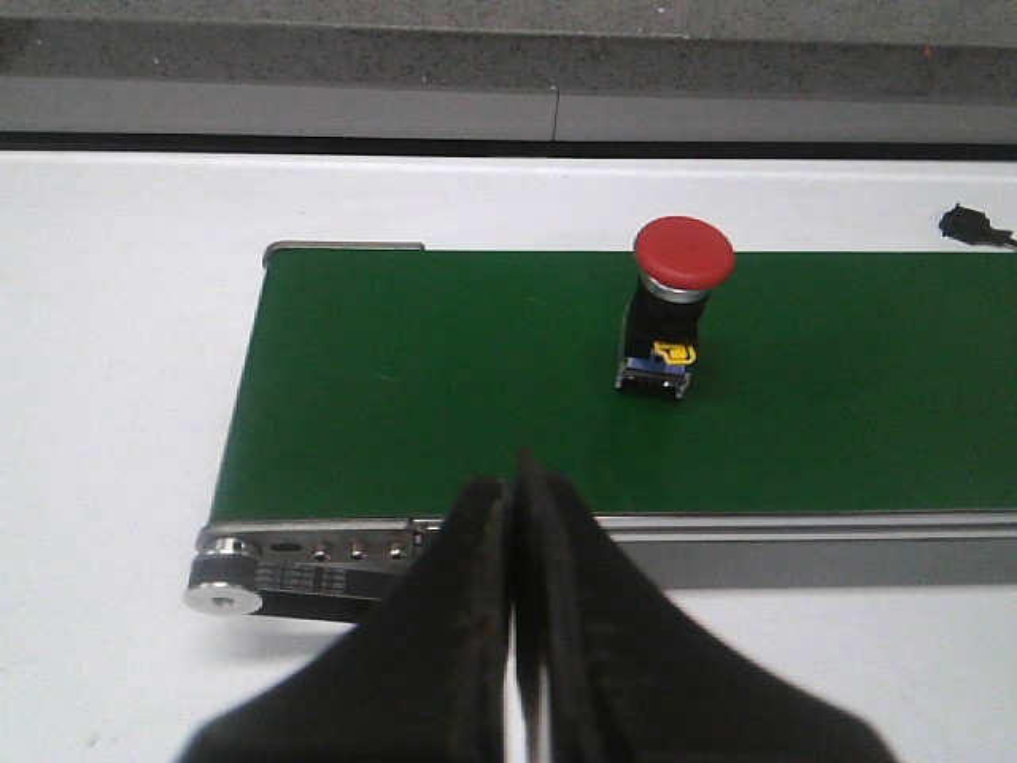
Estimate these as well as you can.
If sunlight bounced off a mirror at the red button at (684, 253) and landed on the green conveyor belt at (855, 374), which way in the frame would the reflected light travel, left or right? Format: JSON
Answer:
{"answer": "right"}
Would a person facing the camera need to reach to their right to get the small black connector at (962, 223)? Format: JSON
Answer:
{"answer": "no"}
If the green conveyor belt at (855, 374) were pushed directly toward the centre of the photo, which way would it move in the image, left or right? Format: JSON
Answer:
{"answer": "left"}
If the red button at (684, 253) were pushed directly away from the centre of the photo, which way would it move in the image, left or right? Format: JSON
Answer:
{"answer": "right"}
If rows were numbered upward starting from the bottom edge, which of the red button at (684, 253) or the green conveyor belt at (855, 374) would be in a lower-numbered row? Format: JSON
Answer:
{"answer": "the green conveyor belt"}
